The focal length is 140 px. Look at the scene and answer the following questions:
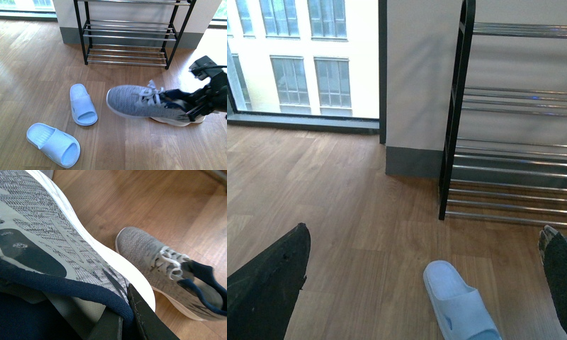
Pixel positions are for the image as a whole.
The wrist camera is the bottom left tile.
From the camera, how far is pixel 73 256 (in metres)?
0.089

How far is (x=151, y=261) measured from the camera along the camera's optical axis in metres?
0.262

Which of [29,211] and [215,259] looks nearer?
[29,211]

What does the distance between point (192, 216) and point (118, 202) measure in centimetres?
20.1

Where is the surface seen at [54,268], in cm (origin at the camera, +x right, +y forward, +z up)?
(-3.0, 7.1, -0.6)

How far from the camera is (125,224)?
1.192ft

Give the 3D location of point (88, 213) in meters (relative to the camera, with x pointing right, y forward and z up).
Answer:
(-0.064, 0.367, 0.113)

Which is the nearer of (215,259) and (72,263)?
(72,263)

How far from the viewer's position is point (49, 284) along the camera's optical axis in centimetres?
6.3

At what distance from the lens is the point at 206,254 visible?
0.359 metres

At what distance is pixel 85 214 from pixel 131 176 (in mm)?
174

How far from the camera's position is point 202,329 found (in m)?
0.322

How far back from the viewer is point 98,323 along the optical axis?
62 millimetres

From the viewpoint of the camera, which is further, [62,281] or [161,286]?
[161,286]

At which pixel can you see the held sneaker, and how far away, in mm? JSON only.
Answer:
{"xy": [53, 230], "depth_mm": 107}

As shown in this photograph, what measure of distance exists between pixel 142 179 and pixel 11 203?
0.376 m

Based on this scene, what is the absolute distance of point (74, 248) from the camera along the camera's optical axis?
0.101 metres

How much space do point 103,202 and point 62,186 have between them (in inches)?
4.77
